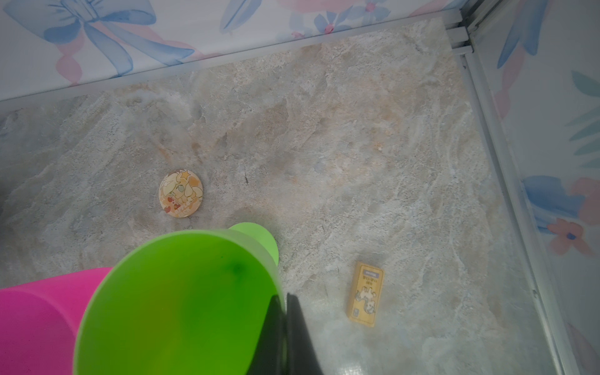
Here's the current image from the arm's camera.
**Question:** Which side of the small yellow card at (367, 282) is the midpoint between the small yellow card at (367, 282) and the round badge at (180, 190), right or left?
A. left
B. right
**Answer:** A

**Question:** After turning the image a quarter turn counterclockwise, would the small yellow card at (367, 282) sit below or above the round badge at (180, 190)?
A. above
B. below
**Answer:** A

**Question:** Turn the image a quarter turn anticlockwise: which of the small yellow card at (367, 282) or the round badge at (180, 190) is then nearer the right-hand edge?
A. the small yellow card
B. the round badge
**Answer:** A

